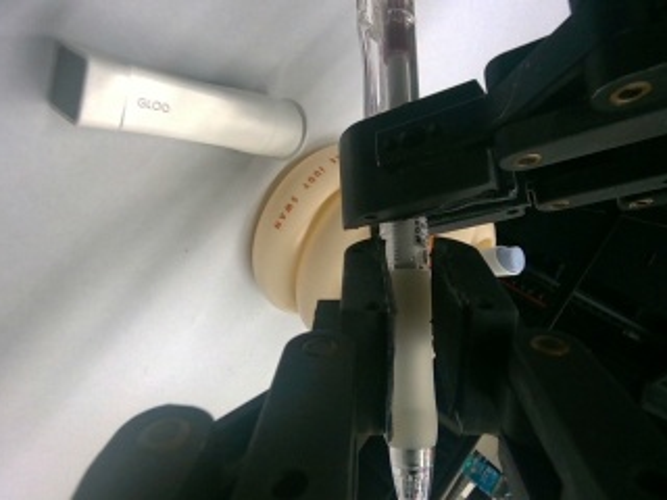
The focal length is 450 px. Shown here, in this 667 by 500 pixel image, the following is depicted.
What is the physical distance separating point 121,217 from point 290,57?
0.10 m

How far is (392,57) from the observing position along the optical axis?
0.10 m

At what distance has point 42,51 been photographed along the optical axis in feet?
0.44

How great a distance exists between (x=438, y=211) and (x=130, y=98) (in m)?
0.10

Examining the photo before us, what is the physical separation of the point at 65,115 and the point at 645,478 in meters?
0.15

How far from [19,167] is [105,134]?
0.088 ft

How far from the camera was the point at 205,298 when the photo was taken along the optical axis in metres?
0.24

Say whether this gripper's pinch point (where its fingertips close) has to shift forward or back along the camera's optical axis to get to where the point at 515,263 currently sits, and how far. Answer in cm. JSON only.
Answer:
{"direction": "forward", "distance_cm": 6.8}

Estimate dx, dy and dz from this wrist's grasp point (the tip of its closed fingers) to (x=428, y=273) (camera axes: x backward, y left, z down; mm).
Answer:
(18, -3, -1)

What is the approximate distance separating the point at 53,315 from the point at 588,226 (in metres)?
1.50

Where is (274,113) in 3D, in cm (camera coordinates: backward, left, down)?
(-18.1, 2.3, -5.4)

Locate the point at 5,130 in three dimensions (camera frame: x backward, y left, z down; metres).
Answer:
(-0.136, 0.094, -0.034)

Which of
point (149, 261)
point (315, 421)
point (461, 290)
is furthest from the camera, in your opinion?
point (149, 261)

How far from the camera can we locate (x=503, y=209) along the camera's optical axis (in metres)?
0.11

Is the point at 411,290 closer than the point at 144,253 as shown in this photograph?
Yes

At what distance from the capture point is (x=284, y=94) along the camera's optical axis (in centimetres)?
20.8

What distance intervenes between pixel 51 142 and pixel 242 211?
92mm

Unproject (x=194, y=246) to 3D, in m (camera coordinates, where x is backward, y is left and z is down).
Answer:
(-0.214, 0.063, -0.001)

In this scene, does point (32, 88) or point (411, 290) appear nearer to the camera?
point (411, 290)

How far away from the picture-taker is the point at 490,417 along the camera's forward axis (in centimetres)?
7.7

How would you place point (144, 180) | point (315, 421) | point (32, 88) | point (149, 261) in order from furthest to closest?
point (149, 261) → point (144, 180) → point (32, 88) → point (315, 421)

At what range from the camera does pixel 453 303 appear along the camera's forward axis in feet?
0.26

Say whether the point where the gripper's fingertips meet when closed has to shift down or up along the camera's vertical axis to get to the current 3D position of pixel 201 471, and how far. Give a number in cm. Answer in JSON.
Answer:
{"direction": "down", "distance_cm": 1.9}

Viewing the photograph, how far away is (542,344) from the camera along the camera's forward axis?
0.07 meters

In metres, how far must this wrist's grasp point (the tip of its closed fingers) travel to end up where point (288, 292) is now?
0.12

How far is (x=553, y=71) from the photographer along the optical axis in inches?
2.61

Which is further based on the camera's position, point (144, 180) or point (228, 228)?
point (228, 228)
